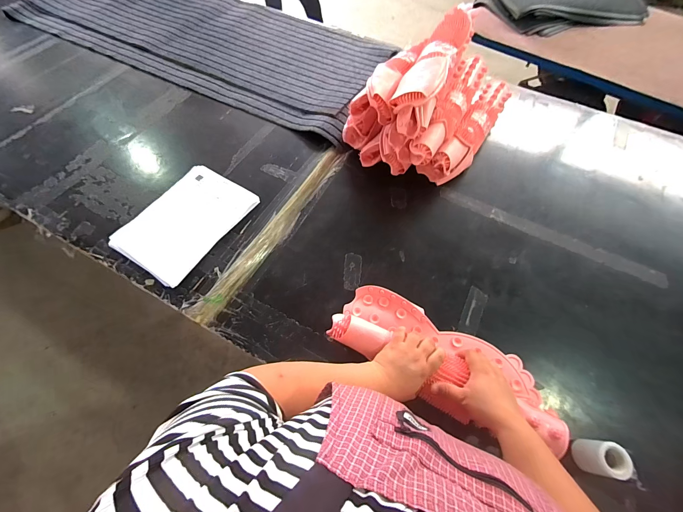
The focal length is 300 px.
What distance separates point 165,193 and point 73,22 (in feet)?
3.644

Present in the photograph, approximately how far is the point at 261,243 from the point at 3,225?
87.79 inches

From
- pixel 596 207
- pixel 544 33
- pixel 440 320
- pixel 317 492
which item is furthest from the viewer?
pixel 544 33

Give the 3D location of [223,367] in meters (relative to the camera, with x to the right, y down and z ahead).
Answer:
(-0.596, 0.560, 1.488)

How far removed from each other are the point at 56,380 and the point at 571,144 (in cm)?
244.8

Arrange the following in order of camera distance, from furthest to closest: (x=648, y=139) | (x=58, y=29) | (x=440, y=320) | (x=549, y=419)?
1. (x=58, y=29)
2. (x=648, y=139)
3. (x=440, y=320)
4. (x=549, y=419)

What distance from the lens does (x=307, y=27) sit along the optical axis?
1254mm

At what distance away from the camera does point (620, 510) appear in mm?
498

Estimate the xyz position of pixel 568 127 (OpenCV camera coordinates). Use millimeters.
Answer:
(845, -476, 1098)

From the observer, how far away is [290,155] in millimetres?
874

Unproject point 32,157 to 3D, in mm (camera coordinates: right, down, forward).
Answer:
(-873, -277, 835)

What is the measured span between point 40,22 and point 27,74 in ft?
1.300

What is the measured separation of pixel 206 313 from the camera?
643 mm

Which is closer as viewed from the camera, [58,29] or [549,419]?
[549,419]

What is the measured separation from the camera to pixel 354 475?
0.239 m

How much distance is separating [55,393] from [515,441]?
1.868 metres

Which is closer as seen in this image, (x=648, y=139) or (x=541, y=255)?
(x=541, y=255)

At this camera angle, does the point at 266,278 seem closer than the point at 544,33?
Yes

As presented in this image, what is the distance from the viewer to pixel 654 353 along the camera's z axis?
62.7cm

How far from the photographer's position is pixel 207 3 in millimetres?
1304

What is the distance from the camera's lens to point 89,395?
1371 millimetres

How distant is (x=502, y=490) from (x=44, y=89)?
1.579m

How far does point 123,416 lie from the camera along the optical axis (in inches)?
52.69
